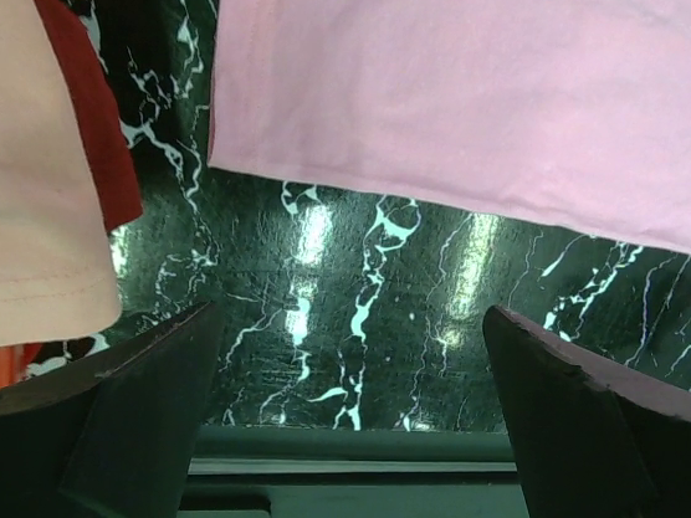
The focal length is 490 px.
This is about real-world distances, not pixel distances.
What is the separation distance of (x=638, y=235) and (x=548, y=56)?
5.01 inches

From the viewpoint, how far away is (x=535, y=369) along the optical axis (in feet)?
0.36

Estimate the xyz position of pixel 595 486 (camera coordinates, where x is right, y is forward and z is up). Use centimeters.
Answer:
(4.4, 8.2, -4.0)

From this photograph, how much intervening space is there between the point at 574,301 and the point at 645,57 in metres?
0.14

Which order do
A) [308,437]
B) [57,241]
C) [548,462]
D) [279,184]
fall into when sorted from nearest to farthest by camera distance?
1. [548,462]
2. [57,241]
3. [279,184]
4. [308,437]

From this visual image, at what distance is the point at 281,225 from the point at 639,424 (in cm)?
19.3

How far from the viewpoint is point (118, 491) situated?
0.291 feet

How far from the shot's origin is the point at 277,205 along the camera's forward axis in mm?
239

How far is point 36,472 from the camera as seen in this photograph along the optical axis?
0.07 metres

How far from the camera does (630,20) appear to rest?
23.9 centimetres

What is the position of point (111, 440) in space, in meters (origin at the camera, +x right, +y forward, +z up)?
(-0.041, 0.086, -0.032)

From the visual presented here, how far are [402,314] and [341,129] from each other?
110 mm

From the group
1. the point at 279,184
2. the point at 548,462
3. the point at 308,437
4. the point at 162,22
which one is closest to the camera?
the point at 548,462

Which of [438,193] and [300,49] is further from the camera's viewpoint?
[438,193]

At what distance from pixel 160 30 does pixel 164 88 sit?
2.3 centimetres

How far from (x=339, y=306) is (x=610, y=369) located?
0.18 m

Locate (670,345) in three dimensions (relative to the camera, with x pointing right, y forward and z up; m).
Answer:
(0.230, 0.334, -0.062)

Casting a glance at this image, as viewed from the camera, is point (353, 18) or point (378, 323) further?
point (378, 323)

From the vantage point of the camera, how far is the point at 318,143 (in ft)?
0.75

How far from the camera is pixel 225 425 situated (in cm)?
28.0

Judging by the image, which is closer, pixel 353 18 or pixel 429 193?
pixel 353 18

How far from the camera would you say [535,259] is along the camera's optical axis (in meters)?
0.28

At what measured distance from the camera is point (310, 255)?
0.825 ft
